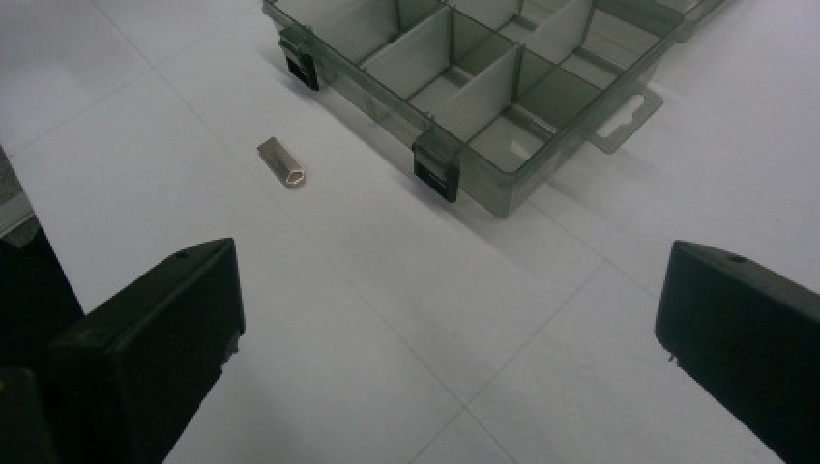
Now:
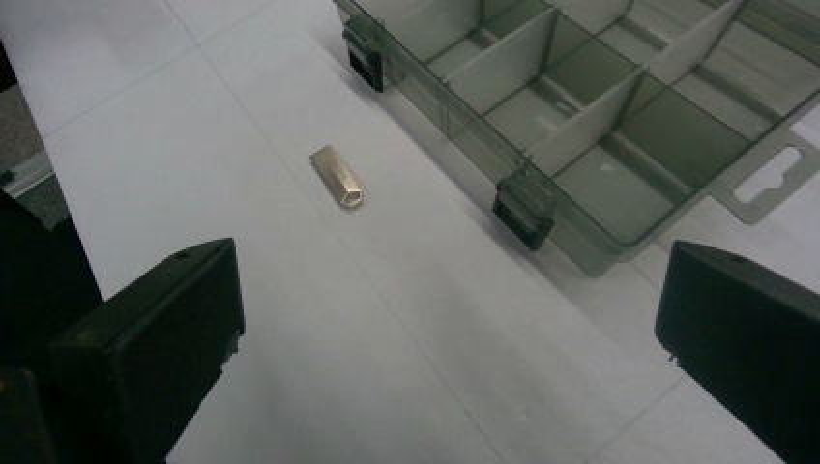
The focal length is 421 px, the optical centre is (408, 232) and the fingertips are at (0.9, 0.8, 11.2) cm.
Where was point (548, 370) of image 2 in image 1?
[470, 297]
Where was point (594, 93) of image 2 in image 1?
[484, 68]
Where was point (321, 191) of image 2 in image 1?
[268, 176]
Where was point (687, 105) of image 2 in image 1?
[555, 69]
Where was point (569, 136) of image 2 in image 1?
[467, 100]
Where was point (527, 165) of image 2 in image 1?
[433, 126]
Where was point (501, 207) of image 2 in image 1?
[421, 168]
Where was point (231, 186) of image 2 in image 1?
[189, 181]
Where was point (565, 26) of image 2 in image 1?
[461, 20]
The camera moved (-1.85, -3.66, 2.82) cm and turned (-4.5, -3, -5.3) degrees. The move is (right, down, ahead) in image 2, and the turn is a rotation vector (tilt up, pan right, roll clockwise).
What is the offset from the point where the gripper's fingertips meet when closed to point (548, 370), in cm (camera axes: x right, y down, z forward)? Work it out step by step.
Same point in image 1: (470, 297)
Lens distortion: small
Corrected for the turn = (470, 297) rotated by (4.5, 3, 5.3) degrees = (487, 270)
Parallax in y = 270 − 370 = -100 px
Pixels from centre = 270 − 232 = 38 px
Depth = (focal length × move down − pixels from centre × move ahead) / parallax = (421 × (-3.66) − 38 × 2.82) / (-100) = (-1540.86 − 107.16) / (-100) = -1648.02 / (-100) = 16.5 cm
Right of the camera = (x − centre x) × depth / focal length = (548 − 408) × 16.5 / 421 = 5.5 cm
Down from the camera = (y − centre y) × depth / focal length = (370 − 232) × 16.5 / 421 = 5.4 cm
Offset = (right, down, depth) − fingertips = (5.5, 5.4, 16.5) − (0.9, 0.8, 11.2) = (4.6, 4.6, 5.3) cm
Is that point where the fingertips would close? no
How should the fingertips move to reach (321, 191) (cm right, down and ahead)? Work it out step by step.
Same point in image 1: (268, 176)
Lens distortion: small
Corrected for the turn = (268, 176) rotated by (4.5, 3, 5.3) degrees = (297, 131)
Parallax in y = 131 − 191 = -60 px
Pixels from centre = 131 − 232 = -101 px
Depth = (focal length × move down − pixels from centre × move ahead) / parallax = (421 × (-3.66) − (-101) × 2.82) / (-60) = (-1540.86 − (-284.82)) / (-60) = -1256.04 / (-60) = 20.9 cm
Right of the camera = (x − centre x) × depth / focal length = (321 − 408) × 20.9 / 421 = -4.3 cm
Down from the camera = (y − centre y) × depth / focal length = (191 − 232) × 20.9 / 421 = -2.0 cm
Offset = (right, down, depth) − fingertips = (-4.3, -2.0, 20.9) − (0.9, 0.8, 11.2) = (-5.2, -2.8, 9.7) cm
Is that point where the fingertips would close? no
